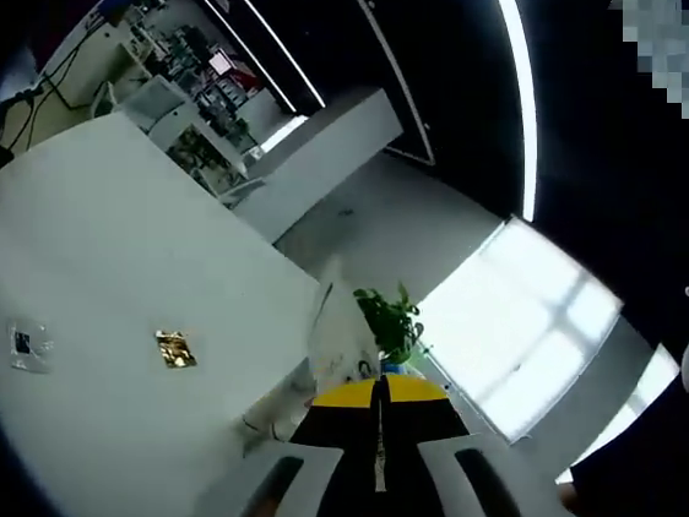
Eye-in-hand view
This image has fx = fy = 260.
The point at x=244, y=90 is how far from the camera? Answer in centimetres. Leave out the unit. 446
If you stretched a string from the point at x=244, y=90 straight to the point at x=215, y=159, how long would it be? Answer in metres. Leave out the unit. 2.78
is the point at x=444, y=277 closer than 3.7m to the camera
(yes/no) yes
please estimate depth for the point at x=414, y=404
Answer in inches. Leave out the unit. 3
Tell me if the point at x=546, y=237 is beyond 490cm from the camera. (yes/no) no
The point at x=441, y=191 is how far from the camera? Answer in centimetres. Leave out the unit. 322
